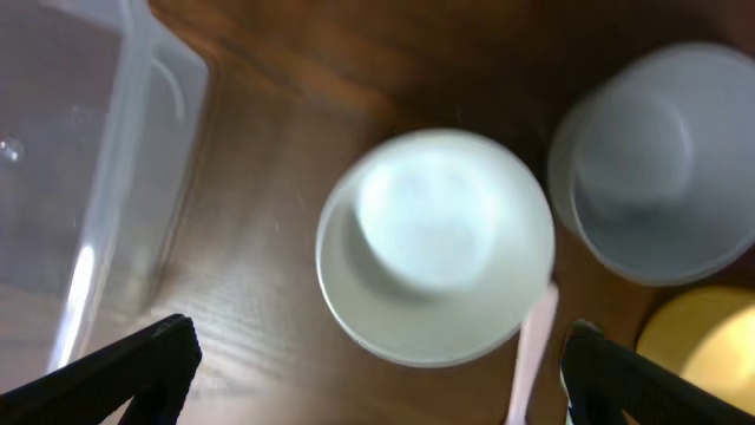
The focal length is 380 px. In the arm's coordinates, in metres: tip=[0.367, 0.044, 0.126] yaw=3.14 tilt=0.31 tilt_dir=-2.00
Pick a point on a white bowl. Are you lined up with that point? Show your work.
White bowl: pixel (437, 260)
Spot straight below the gripper: (346, 239)
Gap right in the image ≈ 0.057 m
Gap up in the image ≈ -0.017 m
Image right, in the arm's axes = (cos(yaw), sin(yaw)) = (cos(3.14), sin(3.14)) = (-1.000, 0.002)
Image up, in the arm's axes = (-sin(yaw), cos(yaw)) = (-0.002, -1.000)
Move = gap right · image right + gap up · image up = 0.057 · (-1.000, 0.002) + (-0.017) · (-0.002, -1.000) = (-0.057, 0.017) m
Goal = tip + move = (0.367, 0.044) + (-0.057, 0.017) = (0.310, 0.061) m
Length of the move = √((-0.057)² + 0.017²) = 0.059 m
Lined up (within 0.02 m)? 0.059 ≥ 0.02, so no
